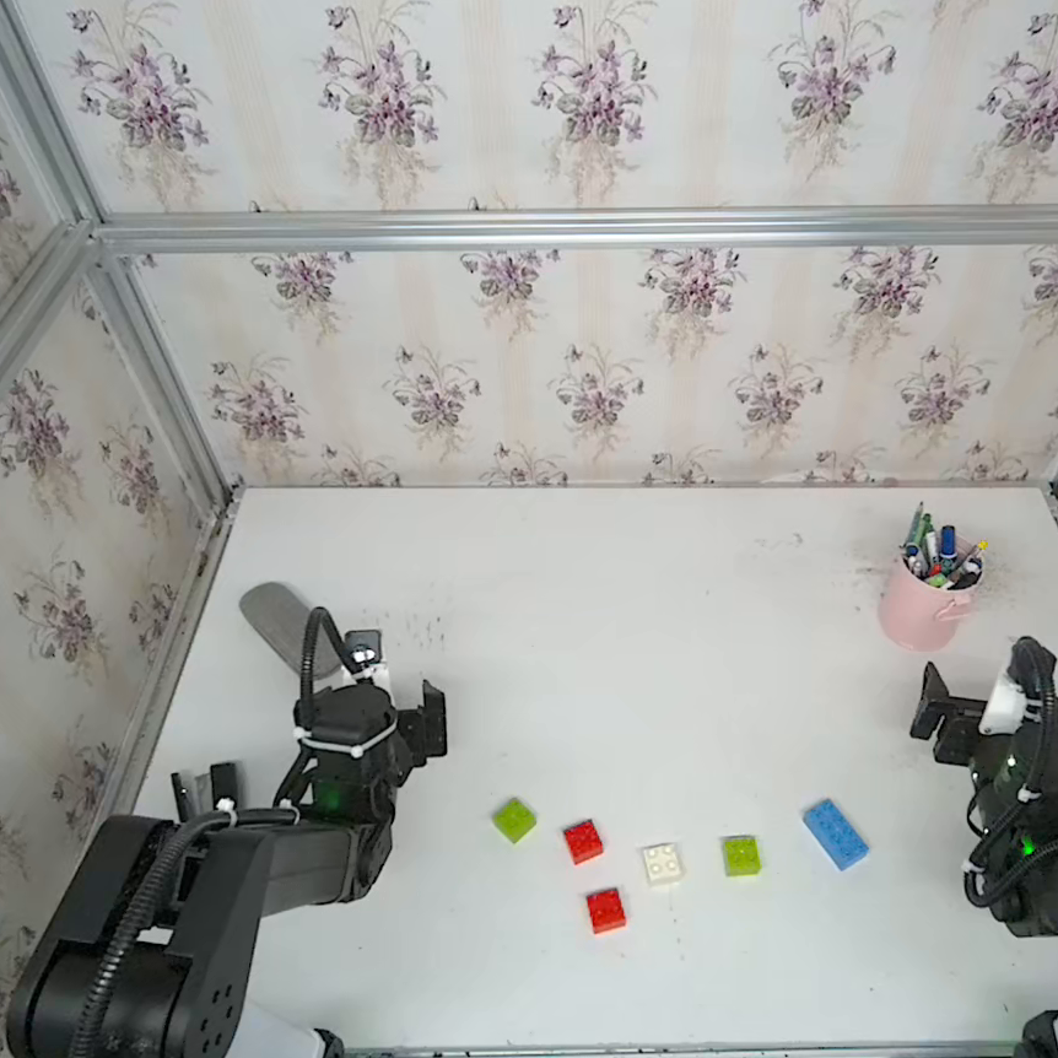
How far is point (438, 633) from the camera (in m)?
1.07
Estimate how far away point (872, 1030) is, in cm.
80.1
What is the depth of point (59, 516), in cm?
93.1
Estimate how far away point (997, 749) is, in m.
0.80
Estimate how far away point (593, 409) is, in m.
1.18
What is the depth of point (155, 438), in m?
1.11
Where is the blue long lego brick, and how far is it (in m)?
(843, 843), 0.895 m
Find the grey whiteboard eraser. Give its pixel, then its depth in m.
(273, 608), 1.047 m
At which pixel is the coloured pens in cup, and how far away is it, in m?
(932, 552), 1.027 m
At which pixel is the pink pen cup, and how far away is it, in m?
(916, 613), 0.991 m
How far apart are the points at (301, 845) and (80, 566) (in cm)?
54.9
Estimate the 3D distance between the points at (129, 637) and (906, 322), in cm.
100.0
